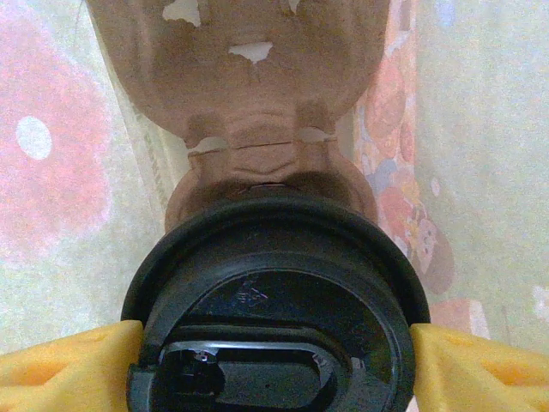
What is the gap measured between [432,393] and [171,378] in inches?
2.47

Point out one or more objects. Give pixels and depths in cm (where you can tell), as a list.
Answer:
- brown cardboard cup holder (257, 85)
- takeout coffee (283, 257): 7.8 cm

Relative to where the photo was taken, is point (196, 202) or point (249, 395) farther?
point (196, 202)

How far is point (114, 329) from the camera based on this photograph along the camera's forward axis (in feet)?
0.274

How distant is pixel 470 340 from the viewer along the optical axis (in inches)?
3.08

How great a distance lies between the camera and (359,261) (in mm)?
85

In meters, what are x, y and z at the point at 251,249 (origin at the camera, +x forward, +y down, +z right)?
(0.080, 0.010, -0.005)

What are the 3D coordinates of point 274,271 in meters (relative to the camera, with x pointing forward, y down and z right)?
(0.078, 0.015, 0.000)

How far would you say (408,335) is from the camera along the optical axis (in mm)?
82

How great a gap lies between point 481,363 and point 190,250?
0.073 metres

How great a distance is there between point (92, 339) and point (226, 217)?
44mm

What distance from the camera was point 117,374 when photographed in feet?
0.256

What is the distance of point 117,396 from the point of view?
78 mm

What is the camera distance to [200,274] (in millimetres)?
78

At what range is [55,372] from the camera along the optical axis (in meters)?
0.071

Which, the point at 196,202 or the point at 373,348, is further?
the point at 196,202

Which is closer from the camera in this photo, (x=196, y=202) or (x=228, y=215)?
(x=228, y=215)

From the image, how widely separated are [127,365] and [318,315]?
49 millimetres
